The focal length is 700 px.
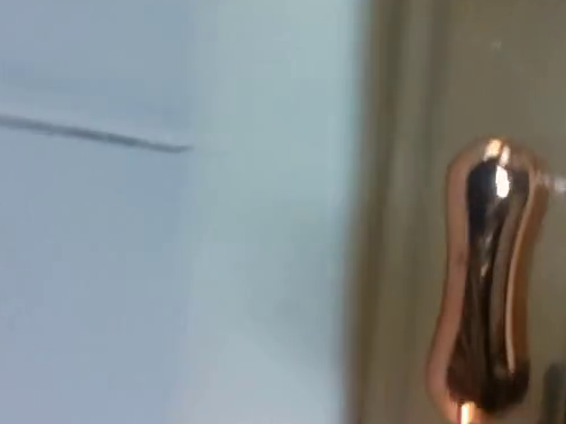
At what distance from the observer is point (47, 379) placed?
39.8 cm

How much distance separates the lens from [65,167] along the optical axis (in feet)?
1.225

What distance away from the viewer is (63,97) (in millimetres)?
363

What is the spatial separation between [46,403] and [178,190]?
0.141 meters

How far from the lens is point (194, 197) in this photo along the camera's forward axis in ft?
1.443

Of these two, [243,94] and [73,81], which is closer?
[73,81]

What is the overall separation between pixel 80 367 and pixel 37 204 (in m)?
0.103

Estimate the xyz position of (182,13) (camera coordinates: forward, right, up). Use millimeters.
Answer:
(404, -57, 113)

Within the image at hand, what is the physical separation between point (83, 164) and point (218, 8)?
12.4 centimetres

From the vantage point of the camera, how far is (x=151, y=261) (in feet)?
1.408

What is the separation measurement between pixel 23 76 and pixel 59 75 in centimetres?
1.8

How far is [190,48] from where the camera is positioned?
1.355 ft

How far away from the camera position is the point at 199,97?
16.71 inches

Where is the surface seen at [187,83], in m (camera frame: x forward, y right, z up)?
(0.416, -0.056, 0.075)

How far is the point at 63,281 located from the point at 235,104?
0.147 metres

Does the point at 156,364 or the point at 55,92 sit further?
the point at 156,364

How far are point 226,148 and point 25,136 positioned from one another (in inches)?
5.08

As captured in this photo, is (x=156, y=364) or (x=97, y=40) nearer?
(x=97, y=40)

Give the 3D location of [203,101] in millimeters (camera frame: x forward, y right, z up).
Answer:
(426, -48, 67)

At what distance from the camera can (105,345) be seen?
42.0 cm

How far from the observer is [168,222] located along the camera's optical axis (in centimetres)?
43.1
